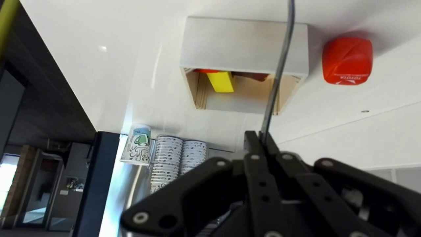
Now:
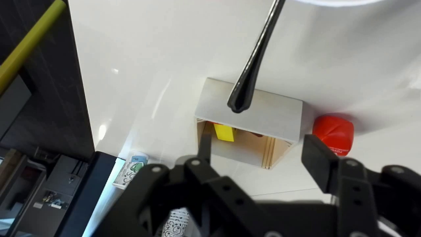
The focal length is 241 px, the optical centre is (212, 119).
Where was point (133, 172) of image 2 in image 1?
[138, 145]
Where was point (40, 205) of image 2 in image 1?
[66, 192]
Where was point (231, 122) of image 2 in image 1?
[225, 66]
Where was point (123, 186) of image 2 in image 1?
[131, 161]
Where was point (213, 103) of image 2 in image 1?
[200, 46]
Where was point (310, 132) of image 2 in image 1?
[320, 61]
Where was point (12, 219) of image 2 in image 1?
[44, 208]
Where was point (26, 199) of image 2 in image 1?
[52, 189]
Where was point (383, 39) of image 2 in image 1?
out of view
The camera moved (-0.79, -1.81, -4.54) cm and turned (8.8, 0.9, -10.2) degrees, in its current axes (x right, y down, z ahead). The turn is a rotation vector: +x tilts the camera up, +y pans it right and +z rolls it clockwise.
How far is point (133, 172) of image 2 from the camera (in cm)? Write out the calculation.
Match in image 1: (138, 145)
Lens distortion: small
Corrected for the turn = (138, 145) rotated by (-8.8, -0.9, 10.2) degrees = (125, 169)
Parallax in x = 125 - 133 = -8 px, too small to triangulate
Estimated depth ≈ 75.0 cm
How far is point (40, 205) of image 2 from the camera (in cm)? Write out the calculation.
Match in image 1: (66, 192)
Lens distortion: small
Corrected for the turn = (66, 192) rotated by (-8.8, -0.9, 10.2) degrees = (38, 206)
Parallax in x = 38 - 40 = -2 px, too small to triangulate
Estimated depth ≈ 567.6 cm
